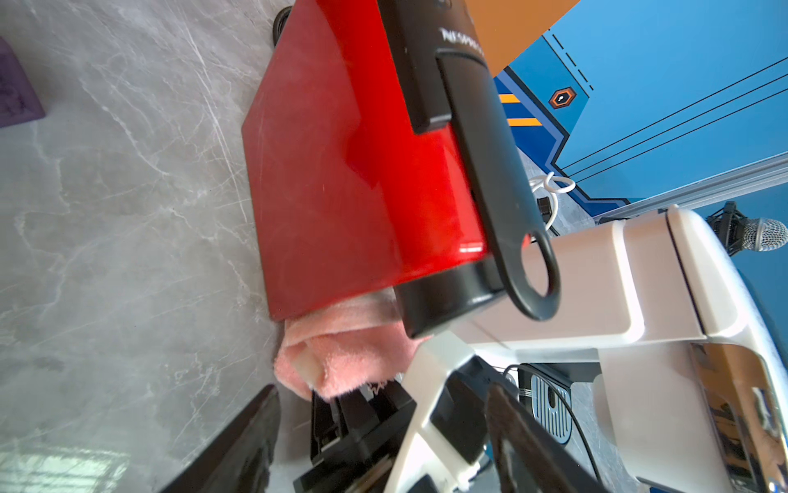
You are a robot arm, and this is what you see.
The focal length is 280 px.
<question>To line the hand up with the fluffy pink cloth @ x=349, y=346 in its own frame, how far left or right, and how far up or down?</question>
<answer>Left 22 mm, down 40 mm.</answer>
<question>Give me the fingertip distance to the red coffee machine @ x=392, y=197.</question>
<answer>69 mm.</answer>
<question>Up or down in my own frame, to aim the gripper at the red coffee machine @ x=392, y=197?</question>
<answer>Up.</answer>
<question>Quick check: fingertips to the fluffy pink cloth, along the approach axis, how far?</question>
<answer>60 mm.</answer>
